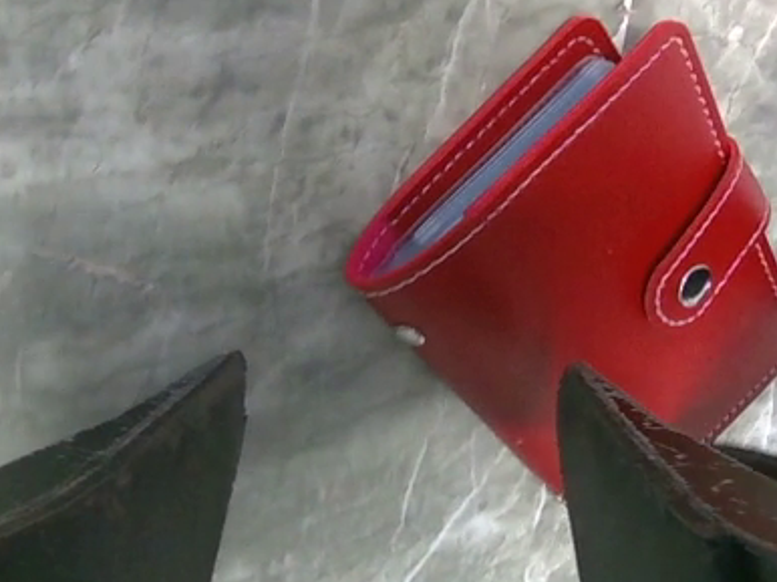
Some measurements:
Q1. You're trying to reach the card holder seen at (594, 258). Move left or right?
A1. right

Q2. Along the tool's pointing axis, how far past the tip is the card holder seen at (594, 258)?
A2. roughly 2.4 cm

